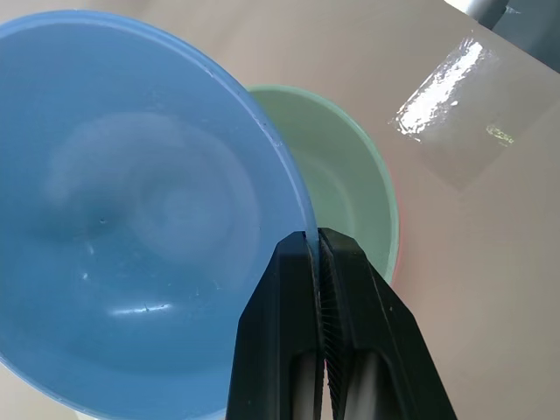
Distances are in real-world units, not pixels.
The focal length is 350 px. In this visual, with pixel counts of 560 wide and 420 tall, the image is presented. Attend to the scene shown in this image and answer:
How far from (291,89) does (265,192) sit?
83mm

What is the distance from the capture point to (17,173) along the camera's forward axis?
0.135 meters

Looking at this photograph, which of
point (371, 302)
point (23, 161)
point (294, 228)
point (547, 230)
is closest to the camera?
point (371, 302)

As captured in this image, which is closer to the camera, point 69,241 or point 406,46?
point 69,241

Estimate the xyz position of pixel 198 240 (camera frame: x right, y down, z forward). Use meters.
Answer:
(-0.034, 0.012, 0.146)

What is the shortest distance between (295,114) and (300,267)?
0.137 m

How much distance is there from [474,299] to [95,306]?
0.186m

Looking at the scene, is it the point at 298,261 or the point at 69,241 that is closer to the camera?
the point at 298,261

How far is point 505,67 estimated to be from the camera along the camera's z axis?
183 millimetres

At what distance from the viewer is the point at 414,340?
61mm

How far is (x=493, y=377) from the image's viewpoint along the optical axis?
17.5cm

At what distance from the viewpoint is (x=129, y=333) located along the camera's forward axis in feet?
0.486

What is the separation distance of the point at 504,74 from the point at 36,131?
0.222 metres

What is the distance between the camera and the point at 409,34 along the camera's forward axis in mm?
204

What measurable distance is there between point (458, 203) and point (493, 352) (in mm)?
79

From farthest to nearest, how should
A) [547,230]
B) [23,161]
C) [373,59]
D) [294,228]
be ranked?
1. [373,59]
2. [547,230]
3. [23,161]
4. [294,228]

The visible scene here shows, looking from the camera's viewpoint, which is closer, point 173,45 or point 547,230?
point 173,45

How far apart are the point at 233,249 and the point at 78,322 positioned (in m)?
0.076

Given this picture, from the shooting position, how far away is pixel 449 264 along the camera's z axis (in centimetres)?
18.7

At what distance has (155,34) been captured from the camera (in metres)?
0.084

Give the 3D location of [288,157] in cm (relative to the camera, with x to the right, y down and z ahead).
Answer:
(0.2, -1.3, 8.5)

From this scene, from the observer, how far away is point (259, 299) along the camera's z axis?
6.9cm

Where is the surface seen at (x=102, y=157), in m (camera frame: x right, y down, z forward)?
(-0.071, -0.021, 0.138)
